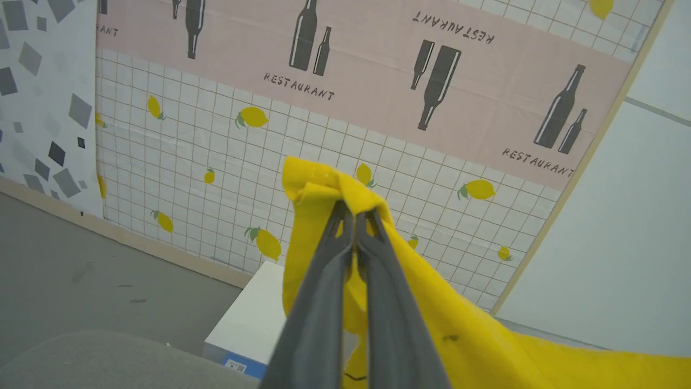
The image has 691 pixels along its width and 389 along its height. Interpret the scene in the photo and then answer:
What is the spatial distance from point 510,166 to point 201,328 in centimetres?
89.5

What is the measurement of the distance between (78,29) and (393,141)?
86.6 cm

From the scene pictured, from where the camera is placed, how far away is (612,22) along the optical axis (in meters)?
0.503

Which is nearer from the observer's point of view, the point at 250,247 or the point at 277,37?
the point at 277,37

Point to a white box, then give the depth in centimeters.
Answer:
[248,318], 60.8 centimeters

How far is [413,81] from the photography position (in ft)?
1.922

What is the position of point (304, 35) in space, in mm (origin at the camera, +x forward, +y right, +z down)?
(582, -92, -331)

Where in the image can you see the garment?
(458, 324)

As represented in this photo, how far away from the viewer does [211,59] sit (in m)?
0.625

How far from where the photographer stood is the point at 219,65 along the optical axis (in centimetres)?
62.6

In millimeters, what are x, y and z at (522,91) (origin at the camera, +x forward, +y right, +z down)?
(565, 386, -203)

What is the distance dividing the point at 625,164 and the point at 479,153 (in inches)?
20.39

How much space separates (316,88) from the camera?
2.022ft

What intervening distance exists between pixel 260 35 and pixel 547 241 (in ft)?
3.363

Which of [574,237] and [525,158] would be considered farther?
[574,237]

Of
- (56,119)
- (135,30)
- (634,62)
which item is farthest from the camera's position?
(56,119)

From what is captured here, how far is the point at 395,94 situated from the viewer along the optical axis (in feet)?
1.967

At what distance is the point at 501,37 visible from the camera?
53.8cm

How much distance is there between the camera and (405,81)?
1.929ft
